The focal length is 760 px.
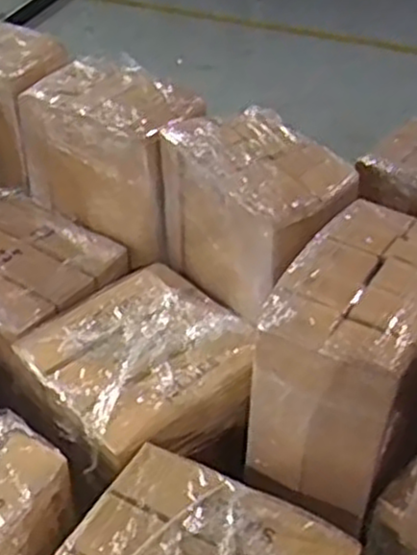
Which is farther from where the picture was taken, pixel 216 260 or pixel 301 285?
pixel 216 260

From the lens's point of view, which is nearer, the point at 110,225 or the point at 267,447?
the point at 267,447

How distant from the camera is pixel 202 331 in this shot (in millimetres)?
1555

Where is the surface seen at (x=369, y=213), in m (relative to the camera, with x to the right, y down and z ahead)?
(0.294, -0.117, 1.408)

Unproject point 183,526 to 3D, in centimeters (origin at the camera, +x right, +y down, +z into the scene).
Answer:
(-4.1, 39.5, 121.4)

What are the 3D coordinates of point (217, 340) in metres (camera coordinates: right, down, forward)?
(0.018, 0.127, 1.546)

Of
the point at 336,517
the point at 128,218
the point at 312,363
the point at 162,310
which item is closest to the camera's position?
the point at 312,363

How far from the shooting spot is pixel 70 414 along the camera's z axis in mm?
1458

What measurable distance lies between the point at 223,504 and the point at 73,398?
37.1 centimetres

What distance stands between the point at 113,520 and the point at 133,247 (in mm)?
815

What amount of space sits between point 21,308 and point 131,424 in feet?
1.343

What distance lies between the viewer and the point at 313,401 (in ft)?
3.947

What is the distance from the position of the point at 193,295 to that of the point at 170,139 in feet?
1.122

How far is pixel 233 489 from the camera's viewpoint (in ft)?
4.177

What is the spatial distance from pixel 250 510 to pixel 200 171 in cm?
67.8

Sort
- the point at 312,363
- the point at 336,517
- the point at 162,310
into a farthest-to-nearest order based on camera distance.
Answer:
the point at 162,310, the point at 336,517, the point at 312,363

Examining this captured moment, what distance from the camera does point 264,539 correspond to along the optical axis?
1.198 meters

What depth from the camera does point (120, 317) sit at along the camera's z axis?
5.312 ft

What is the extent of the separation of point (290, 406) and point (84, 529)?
384 millimetres

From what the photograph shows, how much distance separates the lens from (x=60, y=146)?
1810 millimetres

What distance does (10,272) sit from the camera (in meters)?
1.730

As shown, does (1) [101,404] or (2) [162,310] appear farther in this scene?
(2) [162,310]

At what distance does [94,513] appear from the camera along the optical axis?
4.052ft
